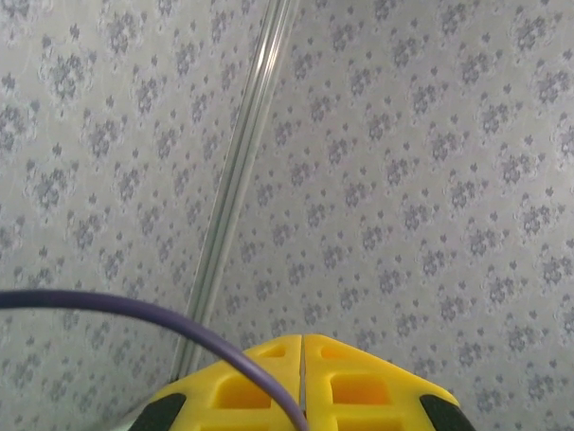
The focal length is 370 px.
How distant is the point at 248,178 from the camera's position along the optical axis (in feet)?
2.537

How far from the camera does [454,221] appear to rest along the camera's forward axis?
629 millimetres

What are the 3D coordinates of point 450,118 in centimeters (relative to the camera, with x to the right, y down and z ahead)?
(27.3, -16.1, 61.1)

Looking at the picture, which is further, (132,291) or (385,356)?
(385,356)

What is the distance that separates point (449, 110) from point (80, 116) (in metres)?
0.545

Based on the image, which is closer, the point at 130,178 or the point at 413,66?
the point at 130,178

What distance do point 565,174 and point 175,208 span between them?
63.7 cm

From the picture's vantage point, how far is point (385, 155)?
66.1 centimetres

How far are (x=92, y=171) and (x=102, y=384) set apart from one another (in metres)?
0.403

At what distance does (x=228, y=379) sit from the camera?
0.233 feet

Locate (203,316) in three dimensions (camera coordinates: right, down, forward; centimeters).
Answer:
(-19.1, 23.1, 84.9)

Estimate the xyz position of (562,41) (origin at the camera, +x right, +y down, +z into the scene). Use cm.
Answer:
(41.0, -26.0, 53.8)

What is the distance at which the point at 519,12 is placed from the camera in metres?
0.555

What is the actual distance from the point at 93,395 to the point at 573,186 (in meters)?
0.861

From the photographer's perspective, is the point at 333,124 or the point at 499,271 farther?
the point at 333,124

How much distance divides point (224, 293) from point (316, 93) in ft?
1.543

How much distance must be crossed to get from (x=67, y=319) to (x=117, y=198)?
0.188 meters

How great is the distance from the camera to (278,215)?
2.492ft

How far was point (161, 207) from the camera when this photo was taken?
2.066 feet

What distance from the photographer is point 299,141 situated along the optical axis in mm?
722

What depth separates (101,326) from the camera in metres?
0.604
